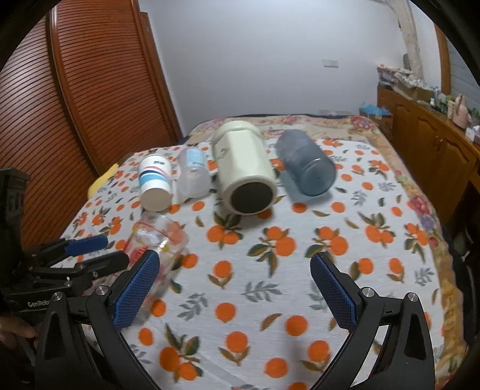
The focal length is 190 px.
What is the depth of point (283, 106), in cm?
186.8
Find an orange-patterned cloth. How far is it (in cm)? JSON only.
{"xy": [244, 317], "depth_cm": 14.8}
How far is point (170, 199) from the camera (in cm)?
27.7
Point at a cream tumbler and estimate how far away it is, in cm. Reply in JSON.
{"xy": [247, 182], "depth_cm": 20.1}
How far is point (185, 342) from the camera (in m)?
0.133
